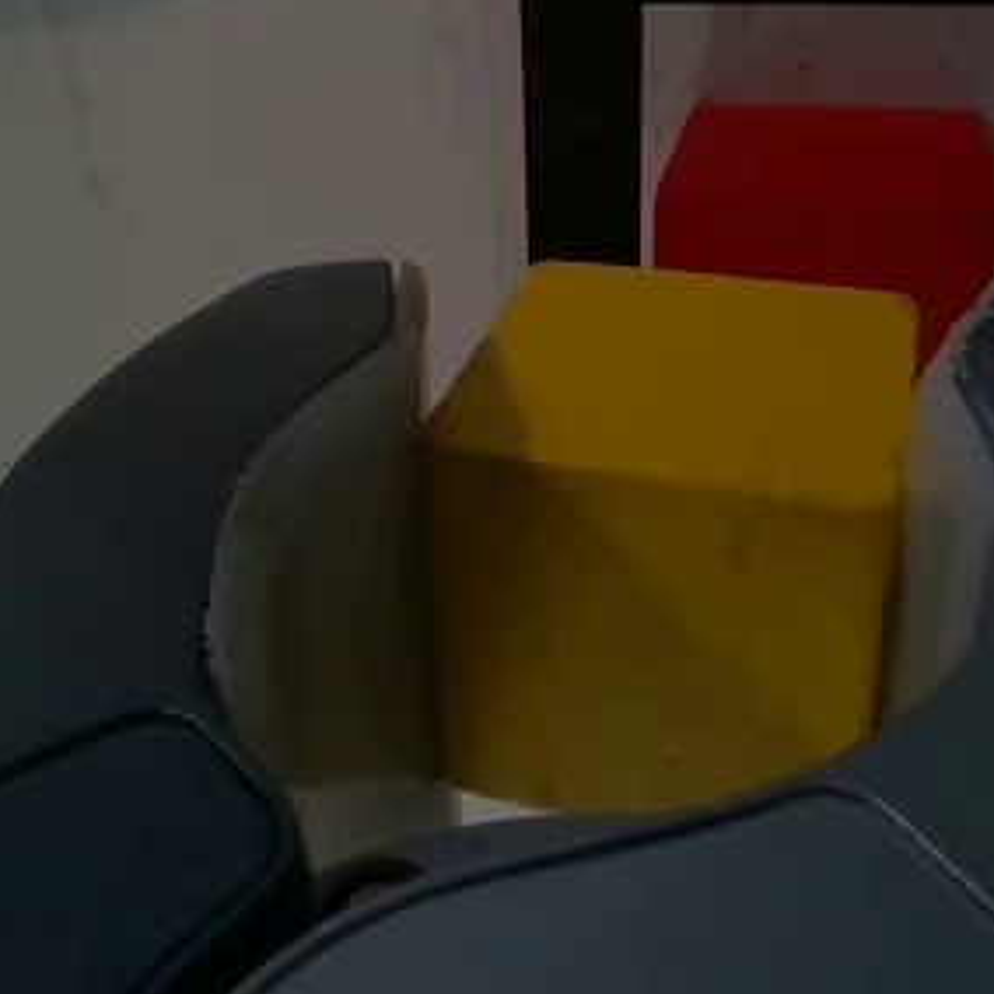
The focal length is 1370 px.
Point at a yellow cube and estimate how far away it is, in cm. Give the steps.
Pixel: (670, 509)
Endpoints: (427, 524), (891, 563)
Apparent span = √((891 - 427)² + (563 - 524)²) = 466 px
True span ≈ 3.5 cm
Depth = focal length × true span / apparent span = 1370 × 3.5 / 466 = 10.3 cm
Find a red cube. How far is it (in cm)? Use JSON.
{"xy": [859, 197], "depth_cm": 16.1}
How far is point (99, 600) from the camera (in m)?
0.080
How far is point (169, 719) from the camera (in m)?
0.073
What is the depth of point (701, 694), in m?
0.105
